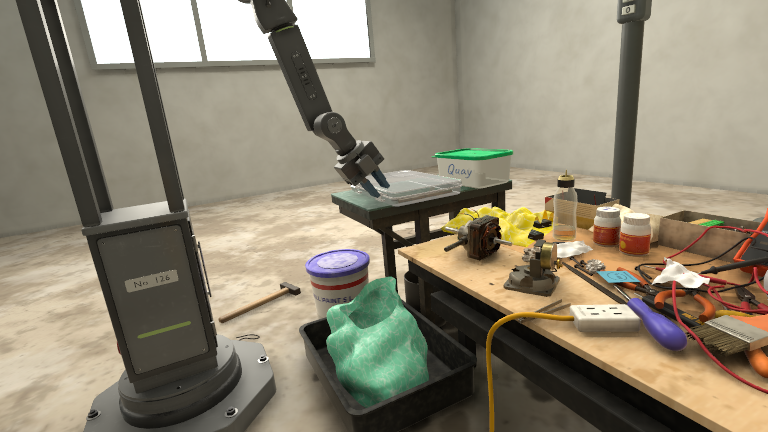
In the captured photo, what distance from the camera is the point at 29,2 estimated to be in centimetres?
59.5

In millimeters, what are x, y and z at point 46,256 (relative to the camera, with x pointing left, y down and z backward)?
(1886, 226, -2172)

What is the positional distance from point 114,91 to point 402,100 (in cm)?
243.3

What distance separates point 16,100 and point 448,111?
356.9cm

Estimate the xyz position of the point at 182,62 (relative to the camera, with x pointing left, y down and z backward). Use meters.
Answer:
(1.544, -1.176, -2.979)

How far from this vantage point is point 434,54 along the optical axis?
3999 millimetres

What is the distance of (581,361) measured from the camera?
1.548ft

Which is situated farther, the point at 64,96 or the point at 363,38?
the point at 363,38

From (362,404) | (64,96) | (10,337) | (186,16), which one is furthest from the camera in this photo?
(186,16)

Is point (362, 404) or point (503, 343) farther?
point (362, 404)

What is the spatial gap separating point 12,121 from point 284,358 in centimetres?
294.1

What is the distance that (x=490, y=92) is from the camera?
12.420 ft

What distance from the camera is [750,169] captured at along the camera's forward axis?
2146 mm

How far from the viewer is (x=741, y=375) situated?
394 mm

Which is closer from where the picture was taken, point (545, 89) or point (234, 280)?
point (234, 280)

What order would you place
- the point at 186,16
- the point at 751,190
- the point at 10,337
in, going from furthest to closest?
the point at 186,16 → the point at 751,190 → the point at 10,337

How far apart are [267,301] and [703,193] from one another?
244.9 centimetres

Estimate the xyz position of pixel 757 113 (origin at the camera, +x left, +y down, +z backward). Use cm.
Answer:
(-199.4, -54.7, -207.5)

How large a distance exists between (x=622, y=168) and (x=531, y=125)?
2.34 m

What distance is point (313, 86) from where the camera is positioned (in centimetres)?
85.1

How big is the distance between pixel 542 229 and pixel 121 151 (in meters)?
3.17

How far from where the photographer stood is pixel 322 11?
3.41 m

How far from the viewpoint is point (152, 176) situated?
3.07 metres
